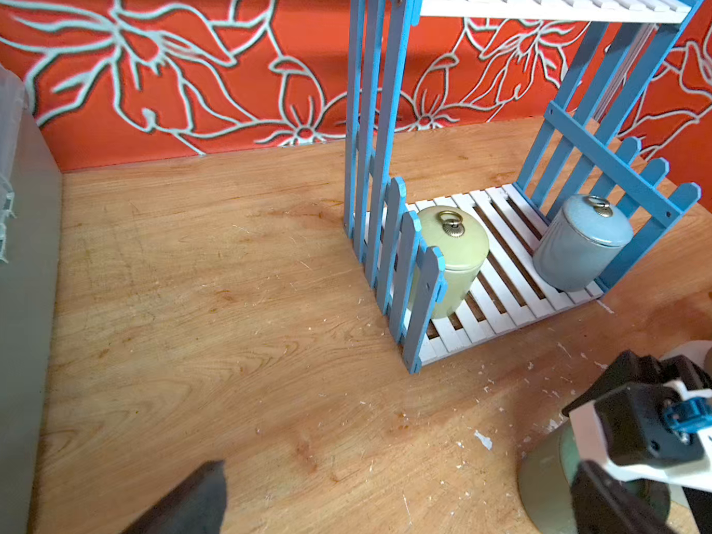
1. How much more forward travel do the fingers need to be level with the blue-grey canister in centimeters? Leave out the unit.
29.7
2. The blue-grey canister: left or right of the hand?
right
